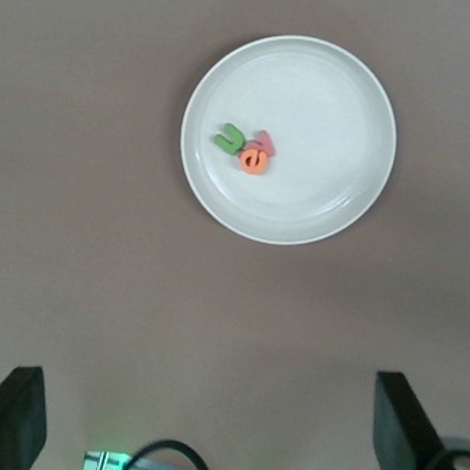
Operator: Please give the horizontal and the vertical move that line up the jaws with the plate @ 303,90. (Unit: centimetres)
Robot: 6.3 cm right, then 10.0 cm up
Operator: Project the fingertip-to-plate @ 303,90 vector onto the approach axis: how long is it? (Unit: centimetres)
Robot: 37.1 cm
